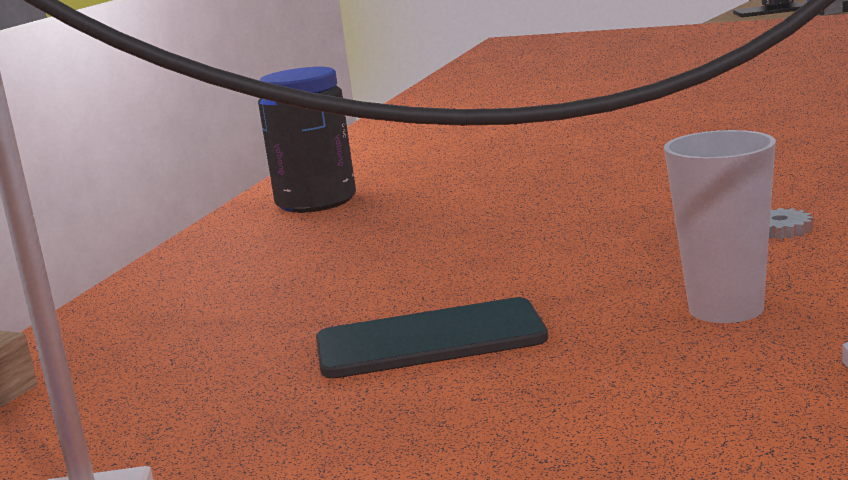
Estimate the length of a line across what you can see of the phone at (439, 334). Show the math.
Actual size: about 14.5 cm
Endpoints: (318, 354), (540, 319)
Apparent size = sqrt((540 - 318)^2 + (354 - 319)^2) = 225 px
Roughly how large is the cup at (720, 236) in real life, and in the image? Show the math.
Actual size: about 12.4 cm
Endpoints: (720, 131), (720, 322)
Apparent size = 322 - 131 = 191 px
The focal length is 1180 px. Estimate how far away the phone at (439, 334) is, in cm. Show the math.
Distance from the camera = focal length * actual size / apparent size = 1180 * 14.5 / 225 = 76.0 cm
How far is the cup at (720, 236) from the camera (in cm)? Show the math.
Distance from the camera = focal length * actual size / apparent size = 1180 * 12.4 / 191 = 76.6 cm
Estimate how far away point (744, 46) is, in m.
0.548
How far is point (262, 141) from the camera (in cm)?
180.0
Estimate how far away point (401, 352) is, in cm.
74.4
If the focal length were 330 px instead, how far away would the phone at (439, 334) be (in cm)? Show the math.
Distance from the camera = focal length * actual size / apparent size = 330 * 14.5 / 225 = 21.3 cm
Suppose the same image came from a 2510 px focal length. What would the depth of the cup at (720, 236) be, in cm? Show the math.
Distance from the camera = focal length * actual size / apparent size = 2510 * 12.4 / 191 = 163.0 cm
